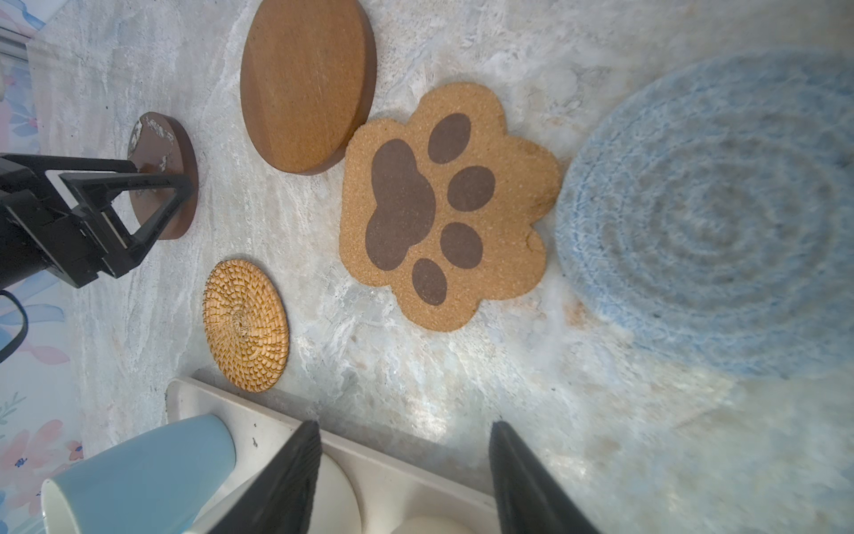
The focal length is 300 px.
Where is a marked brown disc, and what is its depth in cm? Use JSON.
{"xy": [309, 52], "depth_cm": 18.4}
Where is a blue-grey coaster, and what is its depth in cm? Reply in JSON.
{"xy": [707, 201], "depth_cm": 10.8}
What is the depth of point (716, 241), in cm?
10.8
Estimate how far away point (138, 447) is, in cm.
23.5
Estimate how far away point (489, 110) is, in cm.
13.9
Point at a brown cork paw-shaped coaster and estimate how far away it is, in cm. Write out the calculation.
Position in the image: (449, 186)
Endpoints: (343, 262), (550, 153)
Apparent span = √((550 − 343)² + (262 − 153)²) = 234 px
Actual span ≈ 12.6 cm
Distance = focal length × actual span ÷ apparent span = 300 × 12.6 ÷ 234 = 16.2 cm
